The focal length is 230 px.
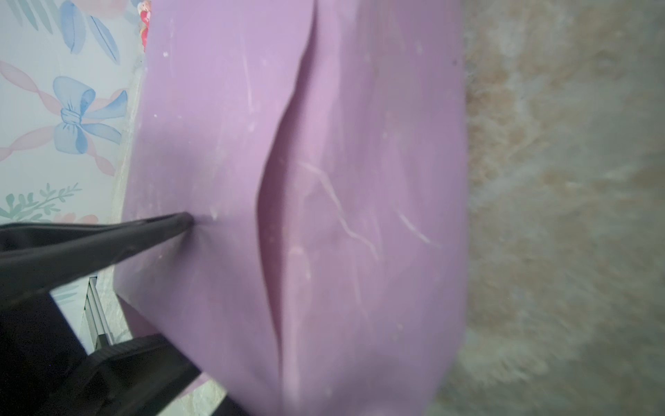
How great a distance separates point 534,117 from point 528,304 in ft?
0.199

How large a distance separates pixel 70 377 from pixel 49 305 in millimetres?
29

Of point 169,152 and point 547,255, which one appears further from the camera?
point 169,152

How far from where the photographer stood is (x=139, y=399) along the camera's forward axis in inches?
2.69

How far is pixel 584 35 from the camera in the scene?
0.076 metres

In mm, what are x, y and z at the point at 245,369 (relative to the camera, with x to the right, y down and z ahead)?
(-19, 42, 65)

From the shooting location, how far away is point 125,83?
1.773 ft

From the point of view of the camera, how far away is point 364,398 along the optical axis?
0.216ft

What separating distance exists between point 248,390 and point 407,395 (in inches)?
1.97

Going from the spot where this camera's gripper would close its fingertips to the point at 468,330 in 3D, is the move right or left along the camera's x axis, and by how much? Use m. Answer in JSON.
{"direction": "right", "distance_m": 0.059}

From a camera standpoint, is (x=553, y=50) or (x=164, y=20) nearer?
(x=553, y=50)

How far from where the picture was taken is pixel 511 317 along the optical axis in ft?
0.265

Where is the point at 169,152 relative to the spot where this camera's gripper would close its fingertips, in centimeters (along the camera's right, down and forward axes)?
(-6.0, -7.3, 0.4)

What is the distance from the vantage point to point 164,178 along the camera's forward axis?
0.325 feet

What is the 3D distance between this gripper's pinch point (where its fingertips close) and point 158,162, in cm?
9.8

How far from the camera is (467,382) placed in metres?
0.086

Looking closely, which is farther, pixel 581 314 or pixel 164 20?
pixel 164 20

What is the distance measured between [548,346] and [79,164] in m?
0.743

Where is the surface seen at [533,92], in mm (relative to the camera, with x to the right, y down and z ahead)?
(78, -39, 83)

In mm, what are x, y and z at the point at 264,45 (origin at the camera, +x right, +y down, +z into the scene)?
(-14, -42, 64)

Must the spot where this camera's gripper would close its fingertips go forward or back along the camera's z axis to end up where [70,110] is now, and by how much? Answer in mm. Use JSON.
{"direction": "forward", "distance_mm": 390}

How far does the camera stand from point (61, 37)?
0.460 metres

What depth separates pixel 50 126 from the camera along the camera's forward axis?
0.468 metres

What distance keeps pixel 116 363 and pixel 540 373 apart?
15.3 centimetres

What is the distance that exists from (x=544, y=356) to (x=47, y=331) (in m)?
0.184
